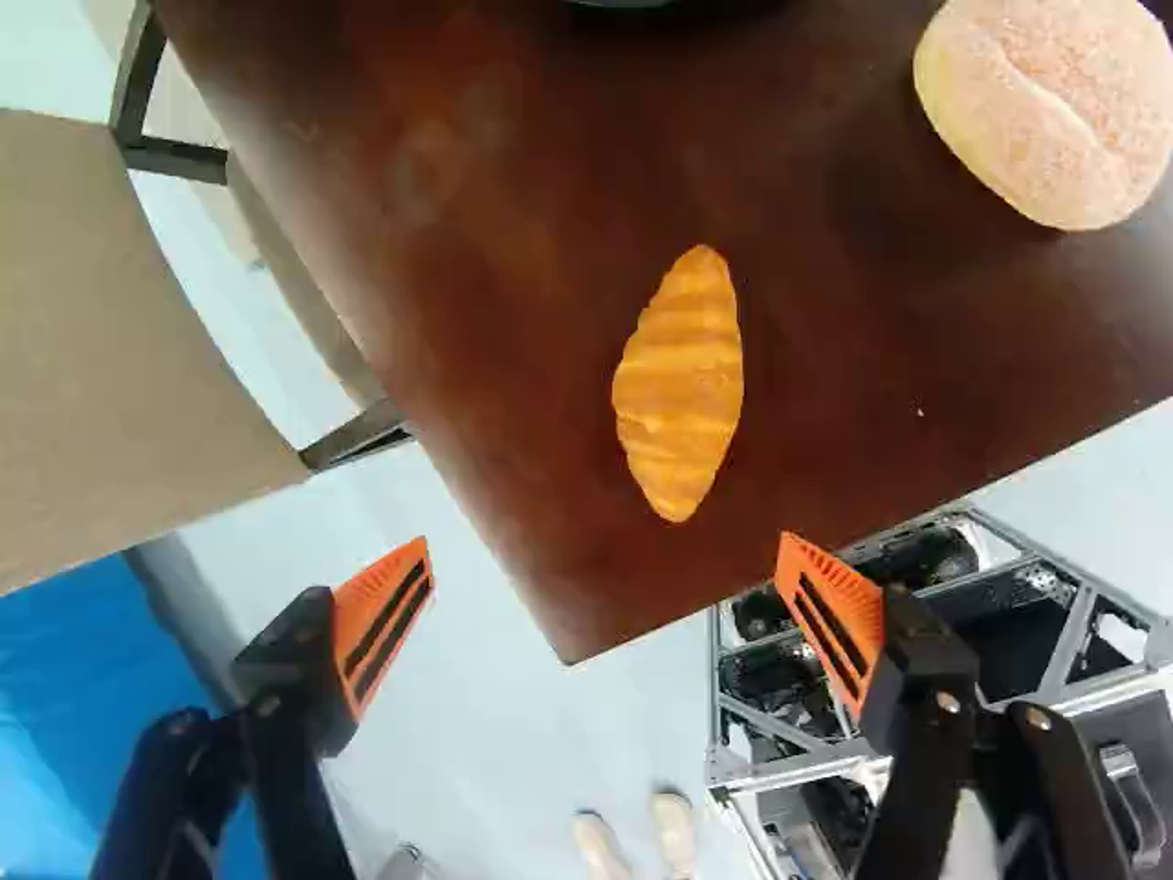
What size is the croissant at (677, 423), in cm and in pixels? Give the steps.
Physical span ≈ 13.9 cm
Edge pixels: (677, 259), (677, 523)
Apparent span = 523 - 259 = 264 px
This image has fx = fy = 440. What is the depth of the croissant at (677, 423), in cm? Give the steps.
Distance = focal length · physical span / apparent span = 440 · 13.9 / 264 = 23.2 cm
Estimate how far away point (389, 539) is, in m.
1.236
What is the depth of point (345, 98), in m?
0.264
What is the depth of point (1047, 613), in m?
0.606
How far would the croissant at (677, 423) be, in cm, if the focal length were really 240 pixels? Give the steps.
Distance = focal length · physical span / apparent span = 240 · 13.9 / 264 = 12.6 cm
